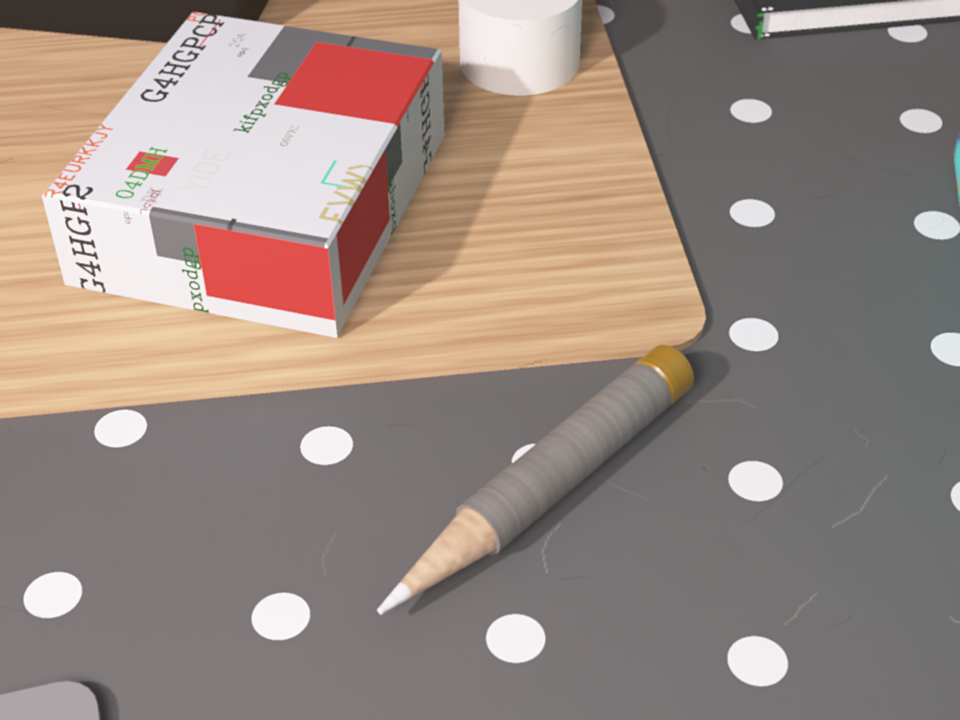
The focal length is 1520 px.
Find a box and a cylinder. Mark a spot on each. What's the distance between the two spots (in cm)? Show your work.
Box: pixel (251, 172), depth ≈ 35.9 cm
Cylinder: pixel (520, 44), depth ≈ 42.1 cm
Offset across the image ≈ 7.8 cm
Depth offset = 42.1 − 35.9 = 6.2 cm
Distance = √(offset across the image² + depth offset²) = √(7.8² + 6.2²) = 10.0 cm
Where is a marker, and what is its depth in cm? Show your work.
Pixel: (550, 469)
Opposite edges: (514, 462), (550, 507)
Apparent span = √((550 − 514)² + (507 − 462)²) = 58 px
Actual span ≈ 1.2 cm
Depth = focal length × actual span / apparent span = 1520 × 1.2 / 58 = 31.4 cm
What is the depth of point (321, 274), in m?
0.346
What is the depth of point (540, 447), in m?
0.320
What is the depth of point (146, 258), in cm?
35.8
